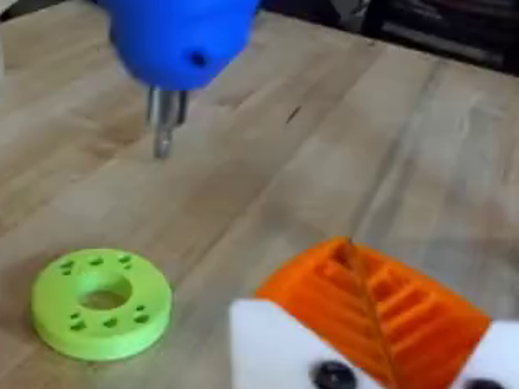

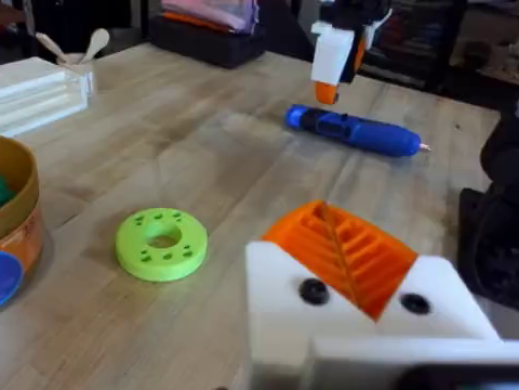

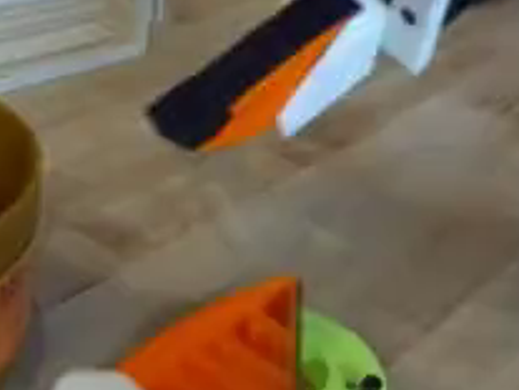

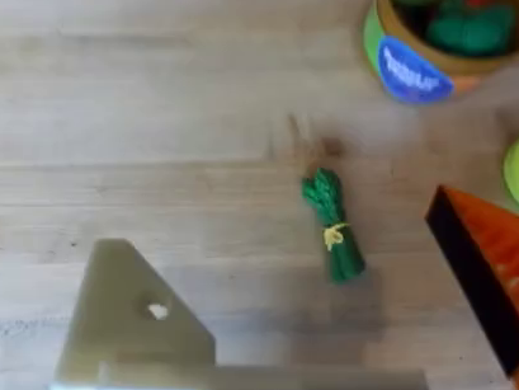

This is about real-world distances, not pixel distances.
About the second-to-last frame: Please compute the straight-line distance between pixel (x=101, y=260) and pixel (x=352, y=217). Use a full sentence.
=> The segment joining pixel (x=101, y=260) and pixel (x=352, y=217) has a length of 0.151 meters.
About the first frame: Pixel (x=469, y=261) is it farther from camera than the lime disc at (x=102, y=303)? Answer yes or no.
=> Yes
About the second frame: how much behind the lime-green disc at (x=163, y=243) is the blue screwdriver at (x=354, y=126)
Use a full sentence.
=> The depth of the blue screwdriver at (x=354, y=126) exceeds that of the lime-green disc at (x=163, y=243) by 0.229 meters.
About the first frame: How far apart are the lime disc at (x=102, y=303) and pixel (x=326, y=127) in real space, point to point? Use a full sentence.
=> The lime disc at (x=102, y=303) and pixel (x=326, y=127) sit about 0.373 meters from each other.
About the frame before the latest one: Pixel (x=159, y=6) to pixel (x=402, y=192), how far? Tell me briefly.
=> The distance separating pixel (x=159, y=6) and pixel (x=402, y=192) is roughly 0.260 meters.
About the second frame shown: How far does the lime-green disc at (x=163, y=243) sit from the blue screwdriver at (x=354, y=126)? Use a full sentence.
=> As the crow flies, the blue screwdriver at (x=354, y=126) to the lime-green disc at (x=163, y=243) is 0.365 meters.
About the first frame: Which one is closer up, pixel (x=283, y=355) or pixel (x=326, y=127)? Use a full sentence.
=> Checking pixel (x=283, y=355) against pixel (x=326, y=127), the one with less depth is pixel (x=283, y=355).
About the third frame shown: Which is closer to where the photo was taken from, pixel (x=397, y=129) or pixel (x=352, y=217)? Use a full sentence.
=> Comparing how far pixel (x=397, y=129) and pixel (x=352, y=217) are from the camera, the nearer is pixel (x=352, y=217).
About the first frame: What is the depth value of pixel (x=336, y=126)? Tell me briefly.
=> From the lens, pixel (x=336, y=126) is about 0.684 meters away.
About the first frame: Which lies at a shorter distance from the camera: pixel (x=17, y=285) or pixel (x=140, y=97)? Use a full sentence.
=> Measured from the camera, the closer of pixel (x=17, y=285) and pixel (x=140, y=97) is pixel (x=17, y=285).
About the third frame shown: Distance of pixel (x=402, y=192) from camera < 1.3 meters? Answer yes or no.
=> Yes
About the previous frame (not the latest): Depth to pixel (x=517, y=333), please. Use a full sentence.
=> The estimated depth of pixel (x=517, y=333) from the camera is 0.458 meters.
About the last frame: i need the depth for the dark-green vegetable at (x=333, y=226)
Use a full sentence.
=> The photo places the dark-green vegetable at (x=333, y=226) at a depth of 0.416 meters.
